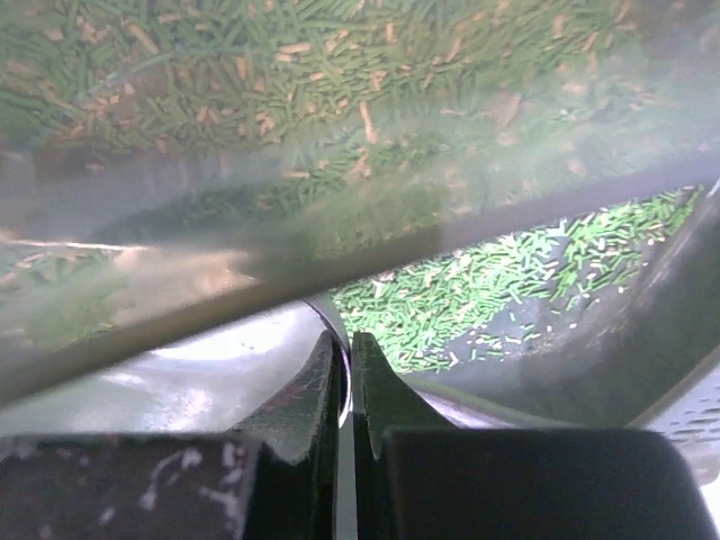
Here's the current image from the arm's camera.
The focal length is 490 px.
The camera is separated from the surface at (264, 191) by 15.7 centimetres.
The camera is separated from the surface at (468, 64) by 15.2 centimetres.
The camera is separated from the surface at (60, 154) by 13.6 centimetres.
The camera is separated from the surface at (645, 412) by 19.5 centimetres.
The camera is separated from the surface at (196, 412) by 17.3 centimetres.
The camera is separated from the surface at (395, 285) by 18.9 centimetres.
